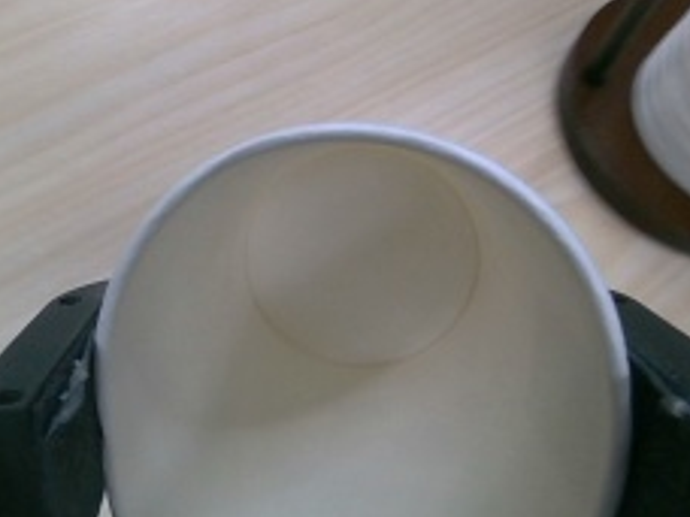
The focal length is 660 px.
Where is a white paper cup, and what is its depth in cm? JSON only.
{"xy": [364, 394], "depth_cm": 12.3}
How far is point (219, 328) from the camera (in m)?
0.113
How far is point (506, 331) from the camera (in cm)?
10.0
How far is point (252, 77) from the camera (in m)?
0.227
